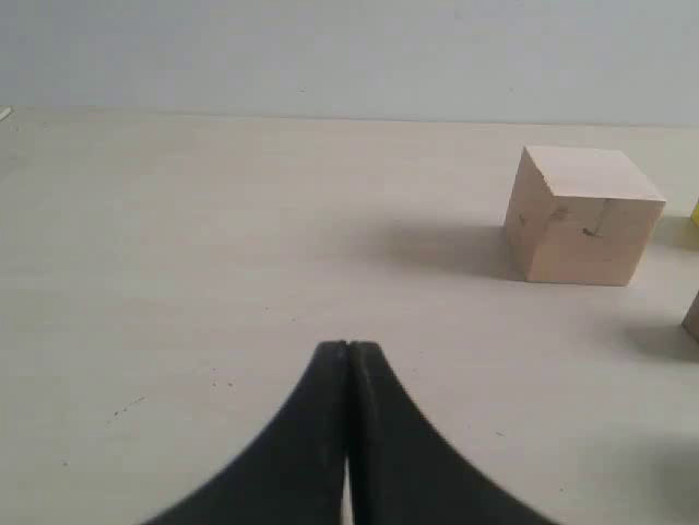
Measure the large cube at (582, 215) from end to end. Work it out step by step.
True span: about 11.4 cm
Endpoints: (506, 212), (658, 219)
Apparent span = sqrt((658 - 506)^2 + (219 - 212)^2) = 152 px
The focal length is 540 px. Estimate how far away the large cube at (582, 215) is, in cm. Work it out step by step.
Depth = focal length * true span / apparent span = 540 * 11.4 / 152 = 40.5 cm
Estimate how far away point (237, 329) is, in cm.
37.0
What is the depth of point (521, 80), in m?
0.651
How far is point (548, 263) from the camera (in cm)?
41.0
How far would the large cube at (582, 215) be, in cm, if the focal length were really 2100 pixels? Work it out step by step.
Depth = focal length * true span / apparent span = 2100 * 11.4 / 152 = 157.5 cm
